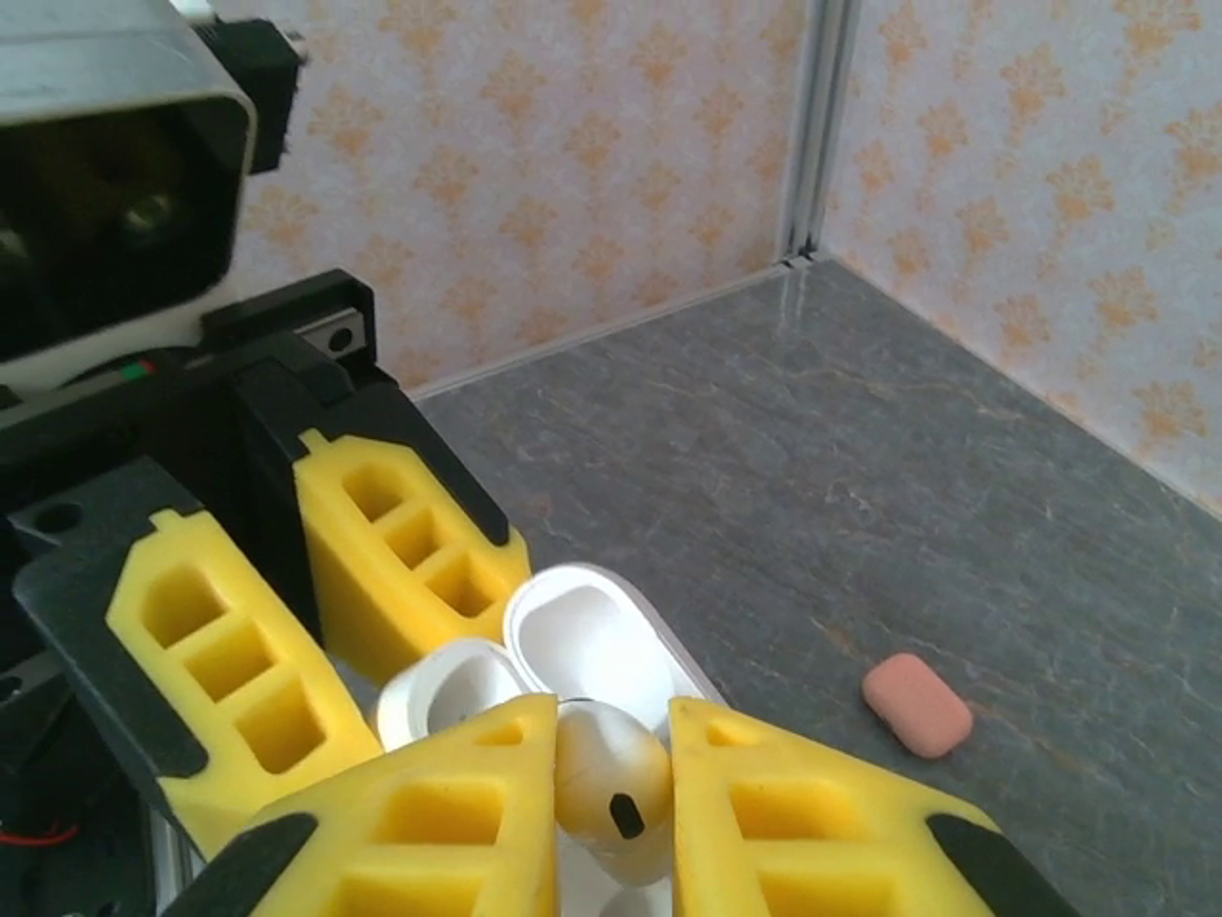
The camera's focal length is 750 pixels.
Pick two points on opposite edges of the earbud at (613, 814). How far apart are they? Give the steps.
True size ≈ 2.1 cm
Endpoints: (613, 707), (613, 877)
Apparent size = 877 - 707 = 170 px
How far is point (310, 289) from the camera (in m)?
0.158
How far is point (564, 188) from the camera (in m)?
0.717
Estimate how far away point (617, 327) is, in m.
0.749
